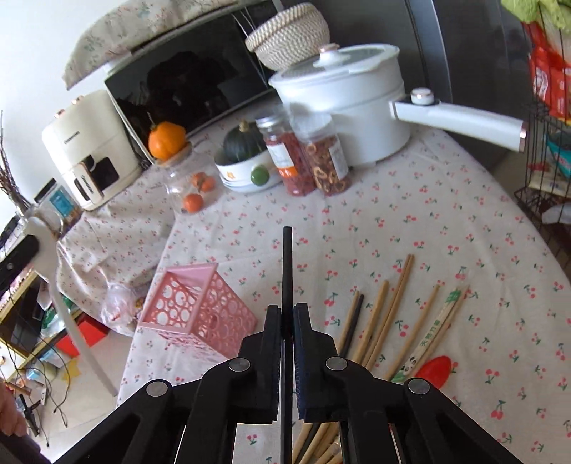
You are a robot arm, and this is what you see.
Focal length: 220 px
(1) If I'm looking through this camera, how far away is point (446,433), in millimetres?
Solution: 46
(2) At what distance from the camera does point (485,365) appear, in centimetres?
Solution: 16.7
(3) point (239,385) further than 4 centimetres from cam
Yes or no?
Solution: yes
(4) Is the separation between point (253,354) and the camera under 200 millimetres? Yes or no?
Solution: yes
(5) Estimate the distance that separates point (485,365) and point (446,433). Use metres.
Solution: 0.193
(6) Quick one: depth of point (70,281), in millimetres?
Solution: 613
